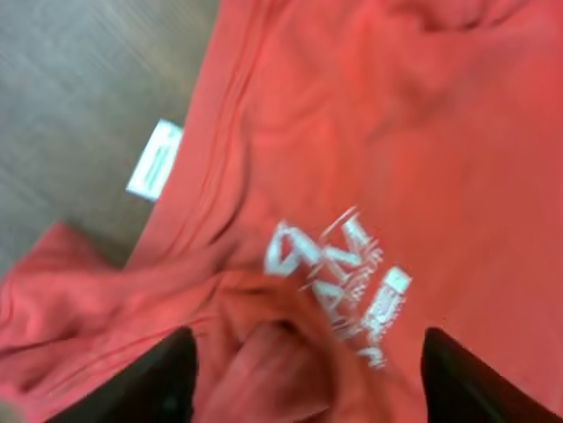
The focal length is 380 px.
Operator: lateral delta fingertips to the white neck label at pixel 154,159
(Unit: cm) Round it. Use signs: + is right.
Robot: -7
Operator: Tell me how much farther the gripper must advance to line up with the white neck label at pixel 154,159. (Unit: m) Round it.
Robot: 0.10
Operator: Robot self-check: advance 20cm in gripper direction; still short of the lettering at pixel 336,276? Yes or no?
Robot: No
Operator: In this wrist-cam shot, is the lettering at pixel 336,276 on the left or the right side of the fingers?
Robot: right
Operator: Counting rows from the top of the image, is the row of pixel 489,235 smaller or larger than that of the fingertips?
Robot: Smaller
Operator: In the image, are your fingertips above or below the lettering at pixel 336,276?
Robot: Below
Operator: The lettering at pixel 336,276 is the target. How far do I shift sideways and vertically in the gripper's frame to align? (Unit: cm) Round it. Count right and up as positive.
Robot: (1, -5)
